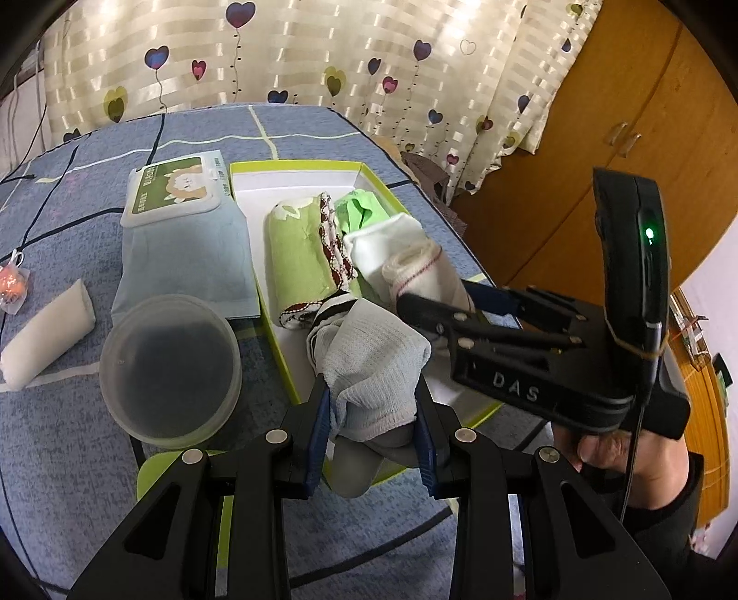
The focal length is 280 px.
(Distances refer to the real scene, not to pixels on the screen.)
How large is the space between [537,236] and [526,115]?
408 mm

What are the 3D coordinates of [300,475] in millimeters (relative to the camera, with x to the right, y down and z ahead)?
(-18, 45, 67)

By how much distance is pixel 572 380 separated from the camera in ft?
0.281

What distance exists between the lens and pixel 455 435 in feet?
0.253

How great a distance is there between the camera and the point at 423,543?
5.06 inches

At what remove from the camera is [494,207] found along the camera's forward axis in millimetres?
902

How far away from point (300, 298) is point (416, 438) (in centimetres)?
11.1

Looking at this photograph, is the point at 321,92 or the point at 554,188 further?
the point at 554,188

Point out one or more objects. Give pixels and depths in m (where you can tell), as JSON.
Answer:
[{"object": "rolled pale grey sock", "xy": [373, 369], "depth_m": 0.103}, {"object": "pale blue pouch", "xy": [183, 264], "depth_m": 0.128}, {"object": "beige roll", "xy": [424, 273], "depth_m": 0.169}, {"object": "white rolled cloth", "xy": [46, 336]}, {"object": "green rolled cloth", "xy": [299, 254], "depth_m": 0.189}, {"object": "clear round tub", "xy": [171, 369]}]

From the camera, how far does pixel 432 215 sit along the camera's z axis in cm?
31.8

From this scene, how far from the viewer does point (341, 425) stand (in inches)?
4.08

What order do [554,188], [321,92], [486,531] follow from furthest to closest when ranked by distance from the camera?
1. [554,188]
2. [321,92]
3. [486,531]

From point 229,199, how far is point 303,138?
0.944 ft

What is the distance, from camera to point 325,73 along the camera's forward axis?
473 millimetres

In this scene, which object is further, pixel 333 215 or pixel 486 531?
pixel 333 215

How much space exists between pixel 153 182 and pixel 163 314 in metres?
0.103

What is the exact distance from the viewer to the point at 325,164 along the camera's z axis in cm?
27.8

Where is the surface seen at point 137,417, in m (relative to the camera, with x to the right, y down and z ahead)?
(-0.094, 0.044, 0.081)
